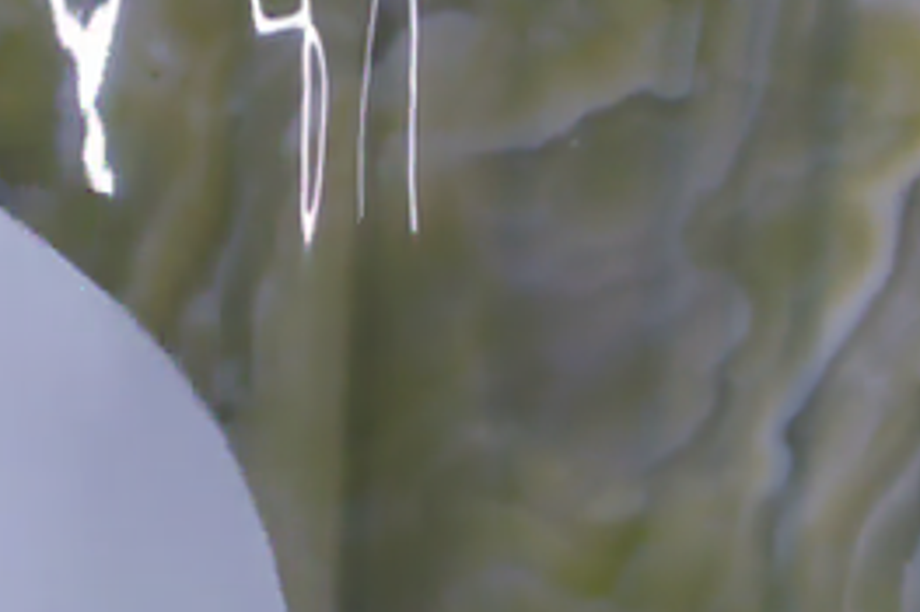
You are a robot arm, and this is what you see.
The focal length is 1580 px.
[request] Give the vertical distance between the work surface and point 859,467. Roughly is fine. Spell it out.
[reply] zero centimetres
